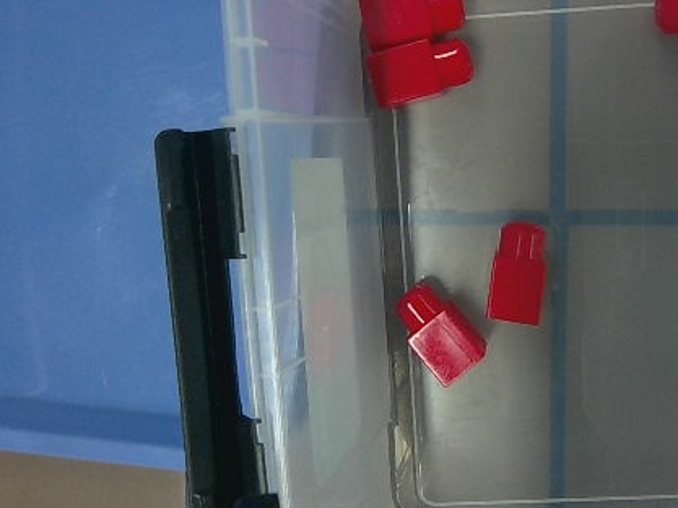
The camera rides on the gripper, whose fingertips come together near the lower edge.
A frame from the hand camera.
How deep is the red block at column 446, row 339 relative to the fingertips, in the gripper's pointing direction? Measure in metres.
About 0.276 m, forward only.
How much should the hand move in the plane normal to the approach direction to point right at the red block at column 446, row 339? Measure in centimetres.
Move 1.6 cm left and 3.4 cm down.
